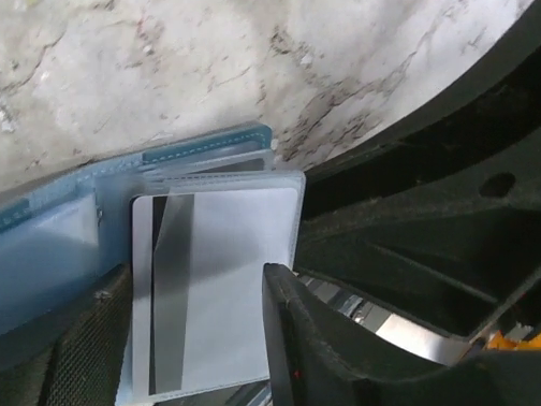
Depth of the spot at pixel (440,99) from the viewer? A rough figure will do. -> 174 mm
Guess how far the spot at pixel (443,294) is from the lens. A rough figure will do. -> 178 mm
From where this photo was taken, how far away is the spot at pixel (313,346)? A rough figure will do. -> 83 mm
How far away from the viewer does the spot at pixel (257,190) sit? A rough figure will do. -> 151 mm
I need to know: is the spot at pixel (440,104) nearer the camera than the spot at pixel (278,158) is? Write 1 for yes and 0 for no. -> 1
what depth is the spot at pixel (473,200) at
A rough figure will do. -> 143 mm
